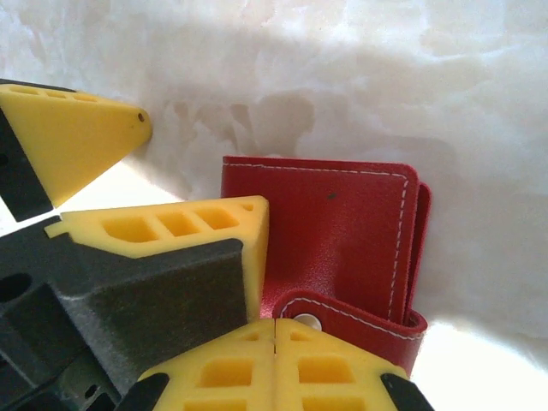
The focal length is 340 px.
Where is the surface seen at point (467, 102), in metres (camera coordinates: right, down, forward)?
(0.055, -0.030, 0.094)

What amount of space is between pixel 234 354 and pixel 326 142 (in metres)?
0.08

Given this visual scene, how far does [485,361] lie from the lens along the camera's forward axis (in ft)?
0.33

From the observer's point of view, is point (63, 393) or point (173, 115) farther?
point (173, 115)

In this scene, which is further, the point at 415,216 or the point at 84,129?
the point at 84,129

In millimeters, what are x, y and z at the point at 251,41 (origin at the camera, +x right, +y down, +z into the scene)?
(-9, -66, 132)

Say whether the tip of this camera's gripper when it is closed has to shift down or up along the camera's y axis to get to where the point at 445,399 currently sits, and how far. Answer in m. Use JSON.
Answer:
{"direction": "down", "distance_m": 0.026}

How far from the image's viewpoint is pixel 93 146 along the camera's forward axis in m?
0.16

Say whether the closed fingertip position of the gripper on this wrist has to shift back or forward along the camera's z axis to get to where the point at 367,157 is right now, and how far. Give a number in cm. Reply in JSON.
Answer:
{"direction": "forward", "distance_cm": 1.9}

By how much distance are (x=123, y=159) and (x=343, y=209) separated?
141 millimetres

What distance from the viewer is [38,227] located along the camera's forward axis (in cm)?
6.6

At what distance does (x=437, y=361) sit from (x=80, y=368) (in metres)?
0.10

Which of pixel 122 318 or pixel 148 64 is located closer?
pixel 122 318

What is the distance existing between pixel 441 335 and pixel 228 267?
0.07 meters

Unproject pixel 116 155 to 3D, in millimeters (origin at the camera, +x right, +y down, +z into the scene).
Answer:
(-79, -27, 169)

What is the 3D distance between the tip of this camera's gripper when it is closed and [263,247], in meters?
0.03

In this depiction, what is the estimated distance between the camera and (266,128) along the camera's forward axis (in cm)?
13.3

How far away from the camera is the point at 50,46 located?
0.22 m

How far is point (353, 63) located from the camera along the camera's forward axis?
0.363 ft

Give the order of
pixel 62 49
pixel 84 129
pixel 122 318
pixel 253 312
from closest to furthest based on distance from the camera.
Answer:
pixel 122 318, pixel 253 312, pixel 84 129, pixel 62 49

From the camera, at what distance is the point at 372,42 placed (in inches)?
4.20

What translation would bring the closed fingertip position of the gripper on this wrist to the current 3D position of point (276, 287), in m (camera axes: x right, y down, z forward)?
(0.000, -0.008, 0.023)

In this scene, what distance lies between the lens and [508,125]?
89 millimetres

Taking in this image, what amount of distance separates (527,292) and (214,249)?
0.09 meters

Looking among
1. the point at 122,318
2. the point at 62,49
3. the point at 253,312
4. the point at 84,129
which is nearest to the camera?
the point at 122,318

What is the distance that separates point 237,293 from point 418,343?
0.05m

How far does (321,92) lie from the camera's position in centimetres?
11.8
